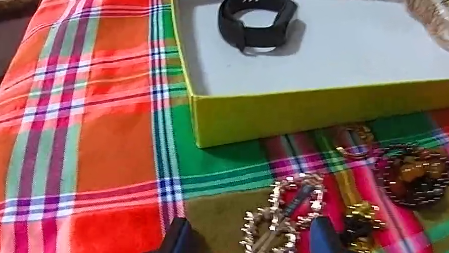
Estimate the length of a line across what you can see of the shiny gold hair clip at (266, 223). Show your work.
Physical size: about 2.6 cm
Edges: (246, 211), (297, 243)
Size in the image = sqrt((297 - 246)^2 + (243 - 211)^2) = 60 px
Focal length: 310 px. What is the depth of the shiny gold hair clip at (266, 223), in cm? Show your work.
Depth = focal length * physical size / size in the image = 310 * 2.6 / 60 = 13.4 cm
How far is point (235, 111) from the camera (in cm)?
13.4
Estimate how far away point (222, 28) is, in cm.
19.6
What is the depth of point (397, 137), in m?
0.165
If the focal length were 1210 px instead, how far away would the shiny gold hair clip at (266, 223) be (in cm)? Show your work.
Depth = focal length * physical size / size in the image = 1210 * 2.6 / 60 = 52.4 cm
